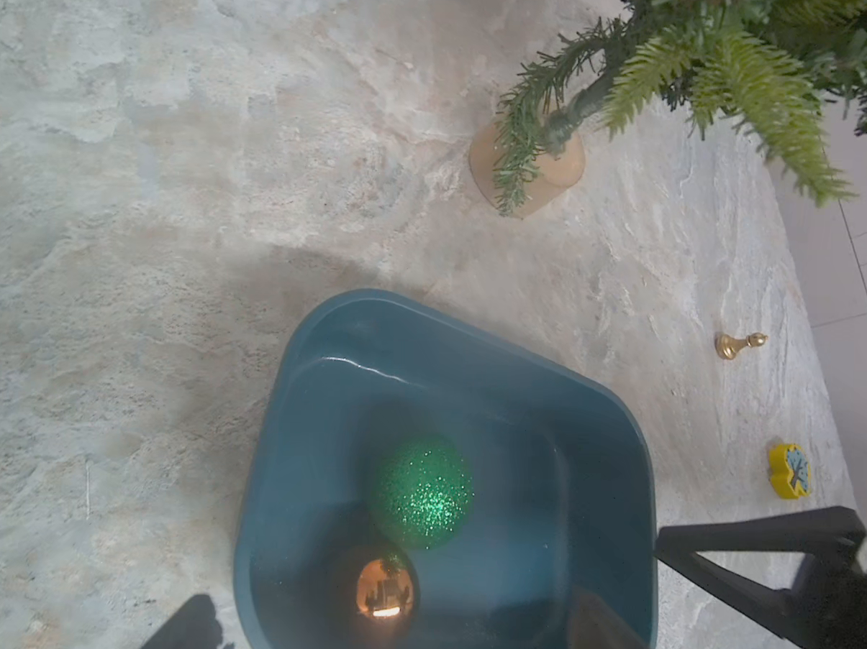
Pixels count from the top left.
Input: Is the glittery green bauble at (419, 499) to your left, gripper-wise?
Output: No.
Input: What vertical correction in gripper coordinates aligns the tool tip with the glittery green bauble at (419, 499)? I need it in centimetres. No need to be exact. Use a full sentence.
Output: In the gripper frame, the vertical correction needed to align with the glittery green bauble at (419, 499) is 9 centimetres down.
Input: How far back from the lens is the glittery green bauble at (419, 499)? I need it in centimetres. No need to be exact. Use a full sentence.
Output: From the lens, the glittery green bauble at (419, 499) is about 23 centimetres away.
